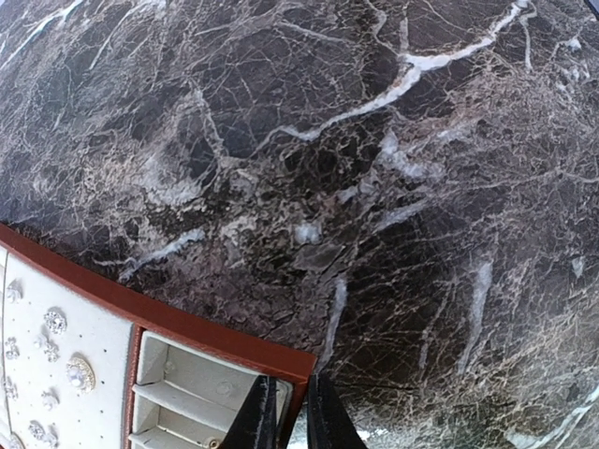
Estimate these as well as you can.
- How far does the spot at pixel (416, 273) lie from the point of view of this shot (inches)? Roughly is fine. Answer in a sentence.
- From the lens, the spot at pixel (416, 273) is about 4 inches away.
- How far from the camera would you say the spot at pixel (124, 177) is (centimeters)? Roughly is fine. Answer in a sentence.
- The spot at pixel (124, 177) sits 13 centimeters from the camera.
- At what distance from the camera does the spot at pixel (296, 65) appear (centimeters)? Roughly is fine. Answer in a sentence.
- Looking through the camera, the spot at pixel (296, 65) is about 12 centimeters away.
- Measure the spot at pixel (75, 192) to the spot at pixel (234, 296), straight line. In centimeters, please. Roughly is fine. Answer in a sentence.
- The Euclidean distance from the spot at pixel (75, 192) to the spot at pixel (234, 296) measures 10 centimeters.
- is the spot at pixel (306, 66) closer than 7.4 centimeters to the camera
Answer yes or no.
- no
